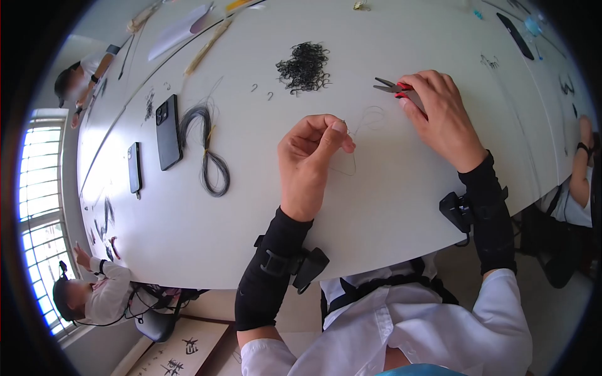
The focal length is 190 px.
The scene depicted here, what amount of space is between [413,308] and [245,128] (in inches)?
16.72

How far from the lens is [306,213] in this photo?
0.743 ft

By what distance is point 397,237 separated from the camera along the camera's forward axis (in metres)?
0.275

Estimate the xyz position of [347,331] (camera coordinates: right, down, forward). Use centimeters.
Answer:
(5.4, 21.6, 25.4)

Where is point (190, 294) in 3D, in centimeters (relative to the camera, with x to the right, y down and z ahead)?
(-66.9, 52.5, 78.7)

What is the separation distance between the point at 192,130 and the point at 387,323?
1.630 ft

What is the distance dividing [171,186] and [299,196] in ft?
1.059

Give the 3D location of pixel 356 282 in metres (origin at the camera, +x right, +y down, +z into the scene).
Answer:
(0.100, 0.196, 0.409)

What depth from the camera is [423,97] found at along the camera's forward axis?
190 millimetres

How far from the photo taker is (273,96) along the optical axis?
0.274 m

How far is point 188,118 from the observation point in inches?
11.78

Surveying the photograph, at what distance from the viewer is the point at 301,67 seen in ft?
0.839

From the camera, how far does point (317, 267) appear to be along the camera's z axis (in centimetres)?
25.4

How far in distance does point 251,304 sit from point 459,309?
0.341 meters

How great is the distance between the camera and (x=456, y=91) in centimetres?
18.3

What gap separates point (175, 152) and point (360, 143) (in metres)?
0.346

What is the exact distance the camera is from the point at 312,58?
0.253m

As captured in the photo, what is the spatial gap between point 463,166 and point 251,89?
13.18 inches
